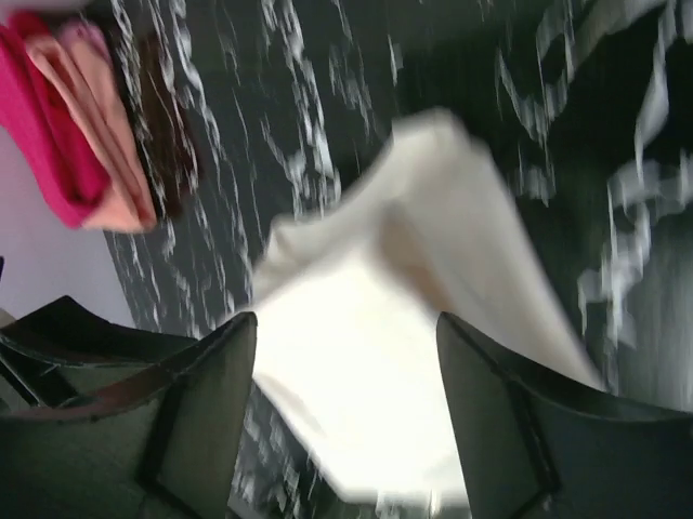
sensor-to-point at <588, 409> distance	0.064 metres
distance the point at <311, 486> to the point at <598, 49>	0.497 metres
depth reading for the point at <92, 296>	0.714 metres
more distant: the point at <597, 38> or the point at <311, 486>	the point at <311, 486>
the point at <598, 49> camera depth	0.177 metres
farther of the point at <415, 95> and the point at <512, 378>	the point at <415, 95>
